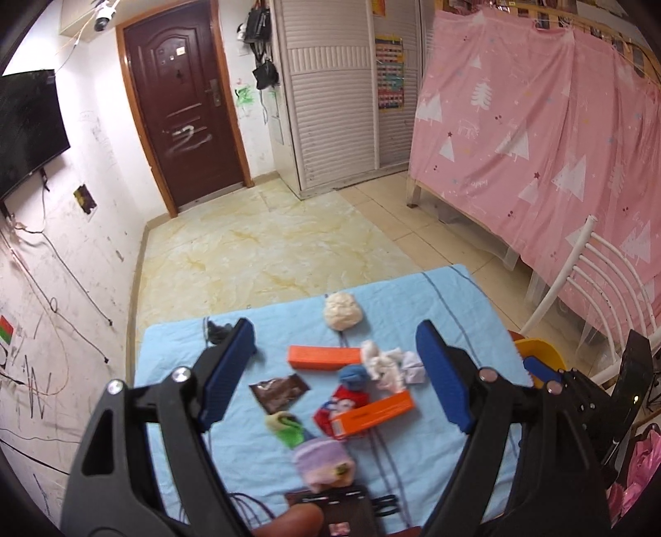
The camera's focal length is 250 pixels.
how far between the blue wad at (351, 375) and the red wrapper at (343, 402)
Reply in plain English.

About 3.3 cm apart.

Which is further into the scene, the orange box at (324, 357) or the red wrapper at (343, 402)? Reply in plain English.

The orange box is the farther one.

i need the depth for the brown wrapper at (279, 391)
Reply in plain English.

Roughly 27.7 cm.

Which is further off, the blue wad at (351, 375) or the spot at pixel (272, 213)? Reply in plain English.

The spot at pixel (272, 213), I'd say.

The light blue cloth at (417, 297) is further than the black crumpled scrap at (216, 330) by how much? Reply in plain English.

By about 7.1 cm.

